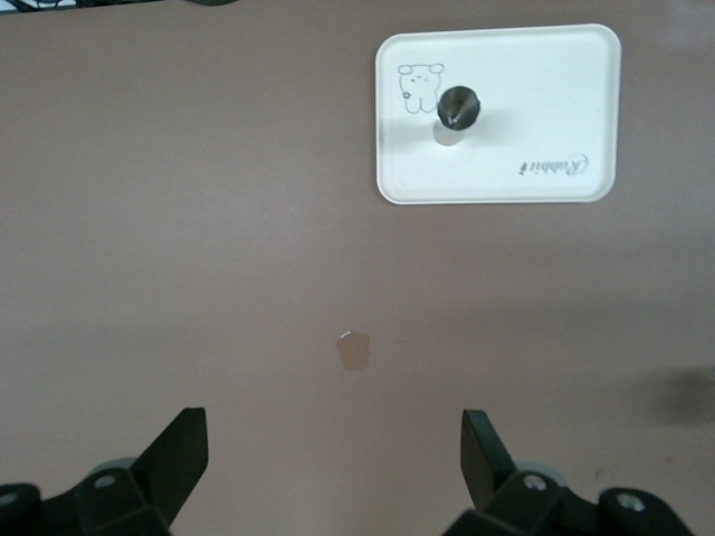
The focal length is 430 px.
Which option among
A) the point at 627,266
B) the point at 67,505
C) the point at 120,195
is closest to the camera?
the point at 67,505

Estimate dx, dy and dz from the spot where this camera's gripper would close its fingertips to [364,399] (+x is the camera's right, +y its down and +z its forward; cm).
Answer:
(1.6, 12.1, 46.4)

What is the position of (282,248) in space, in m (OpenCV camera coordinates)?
(-0.112, -0.034, 0.615)

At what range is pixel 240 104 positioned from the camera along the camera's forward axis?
1.966 feet

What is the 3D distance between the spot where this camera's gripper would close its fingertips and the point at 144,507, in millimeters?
83

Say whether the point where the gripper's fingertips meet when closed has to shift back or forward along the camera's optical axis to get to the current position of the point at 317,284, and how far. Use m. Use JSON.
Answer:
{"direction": "forward", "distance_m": 0.452}

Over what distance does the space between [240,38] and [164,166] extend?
0.682 feet

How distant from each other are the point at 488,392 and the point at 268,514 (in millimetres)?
384

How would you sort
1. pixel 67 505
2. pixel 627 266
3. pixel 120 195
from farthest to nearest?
pixel 120 195, pixel 627 266, pixel 67 505

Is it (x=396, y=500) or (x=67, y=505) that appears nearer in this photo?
(x=67, y=505)

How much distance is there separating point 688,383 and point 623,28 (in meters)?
0.476

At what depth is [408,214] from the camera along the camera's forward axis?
0.595 metres

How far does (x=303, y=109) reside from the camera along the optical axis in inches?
23.33

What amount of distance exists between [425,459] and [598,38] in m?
0.615

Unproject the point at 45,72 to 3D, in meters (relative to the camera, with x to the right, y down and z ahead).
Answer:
(-0.456, -0.290, 0.620)

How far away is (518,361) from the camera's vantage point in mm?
602

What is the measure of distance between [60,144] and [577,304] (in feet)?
2.530

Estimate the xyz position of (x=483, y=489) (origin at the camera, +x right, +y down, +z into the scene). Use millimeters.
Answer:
(35, 62, 124)

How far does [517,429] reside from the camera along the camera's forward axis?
61.2 cm

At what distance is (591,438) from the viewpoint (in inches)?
23.78

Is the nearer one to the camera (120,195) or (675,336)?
(675,336)

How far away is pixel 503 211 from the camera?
22.95 inches

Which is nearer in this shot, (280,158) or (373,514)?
(280,158)

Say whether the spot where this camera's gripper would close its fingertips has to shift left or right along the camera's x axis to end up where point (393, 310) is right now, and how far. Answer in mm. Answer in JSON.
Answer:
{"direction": "right", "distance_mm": 56}

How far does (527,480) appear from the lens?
4.14 inches

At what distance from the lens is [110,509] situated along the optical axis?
0.308 feet

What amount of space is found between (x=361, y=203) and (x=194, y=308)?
289mm
